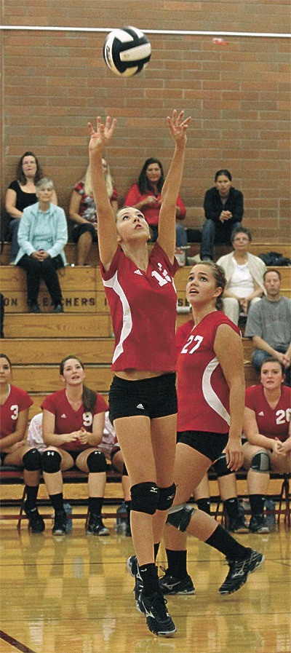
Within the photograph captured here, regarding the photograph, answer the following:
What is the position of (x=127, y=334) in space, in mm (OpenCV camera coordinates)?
(-70, 31, 7292)

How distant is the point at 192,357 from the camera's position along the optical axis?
27.1 feet

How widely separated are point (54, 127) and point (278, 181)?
2617 millimetres

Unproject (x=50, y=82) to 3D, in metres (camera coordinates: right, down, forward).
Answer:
(-1.04, -2.66, 20.30)

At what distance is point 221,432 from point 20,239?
31.2 feet

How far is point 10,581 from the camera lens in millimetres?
9403

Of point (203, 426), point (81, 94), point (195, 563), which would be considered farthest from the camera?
point (81, 94)

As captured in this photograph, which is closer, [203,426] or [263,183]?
[203,426]

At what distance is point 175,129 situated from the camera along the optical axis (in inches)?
309

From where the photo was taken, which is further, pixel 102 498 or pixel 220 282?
pixel 102 498

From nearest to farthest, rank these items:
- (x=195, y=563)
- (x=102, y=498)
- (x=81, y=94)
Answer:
(x=195, y=563)
(x=102, y=498)
(x=81, y=94)

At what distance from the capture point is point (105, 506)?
47.7 feet

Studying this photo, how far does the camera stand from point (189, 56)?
2057 centimetres

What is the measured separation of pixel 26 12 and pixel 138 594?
13495 millimetres

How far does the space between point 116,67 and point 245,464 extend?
506 cm

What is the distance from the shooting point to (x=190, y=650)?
6.48m

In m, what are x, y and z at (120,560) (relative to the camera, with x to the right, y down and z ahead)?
(-0.14, 1.34, 10.63)

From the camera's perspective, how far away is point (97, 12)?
2026 cm

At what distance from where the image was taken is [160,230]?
25.3ft

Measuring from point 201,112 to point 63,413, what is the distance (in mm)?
7962

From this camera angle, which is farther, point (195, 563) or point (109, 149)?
point (109, 149)

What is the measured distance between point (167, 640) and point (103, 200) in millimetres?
1685

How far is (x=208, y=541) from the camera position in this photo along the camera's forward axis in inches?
329
